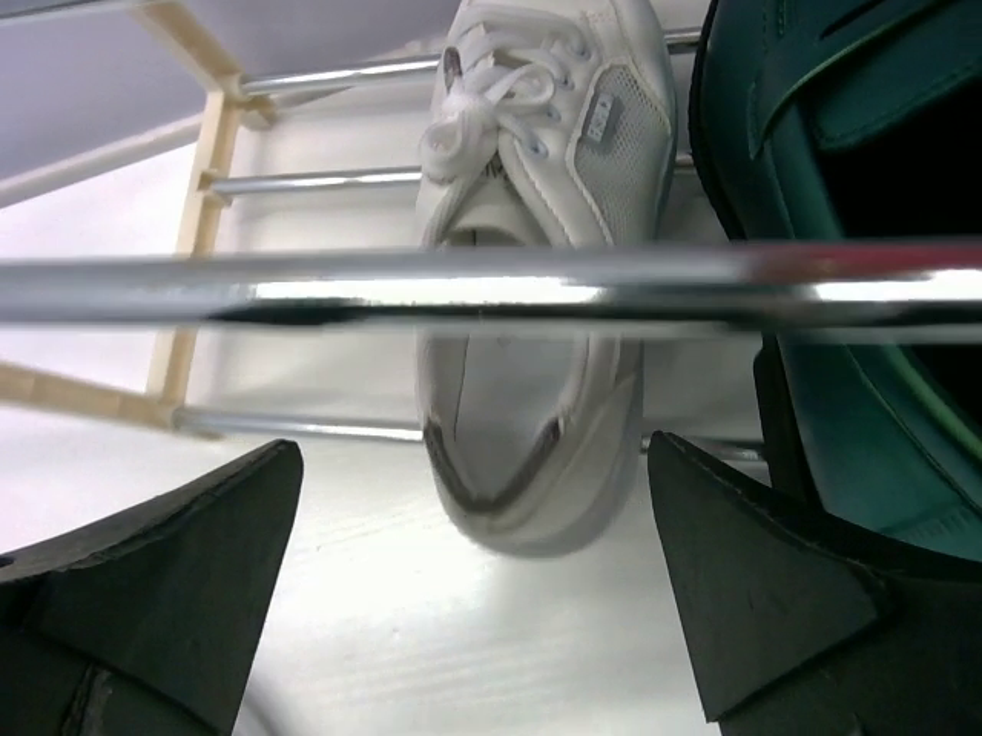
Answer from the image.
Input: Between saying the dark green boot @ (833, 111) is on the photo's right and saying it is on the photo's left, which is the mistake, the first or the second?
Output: the second
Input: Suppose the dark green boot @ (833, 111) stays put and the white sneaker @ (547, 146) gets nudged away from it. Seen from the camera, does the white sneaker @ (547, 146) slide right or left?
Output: left
